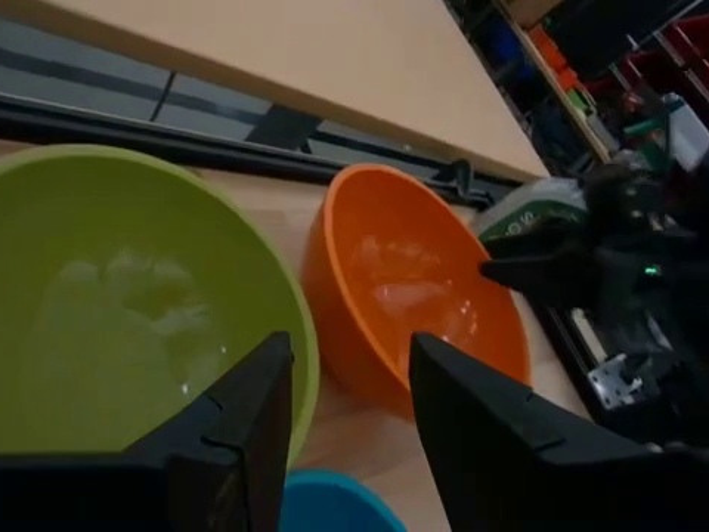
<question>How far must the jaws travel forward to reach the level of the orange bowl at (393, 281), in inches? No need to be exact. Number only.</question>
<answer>13</answer>
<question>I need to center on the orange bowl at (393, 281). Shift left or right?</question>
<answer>right</answer>
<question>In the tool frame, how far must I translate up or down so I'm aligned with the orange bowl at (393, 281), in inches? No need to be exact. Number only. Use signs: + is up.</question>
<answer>-4</answer>
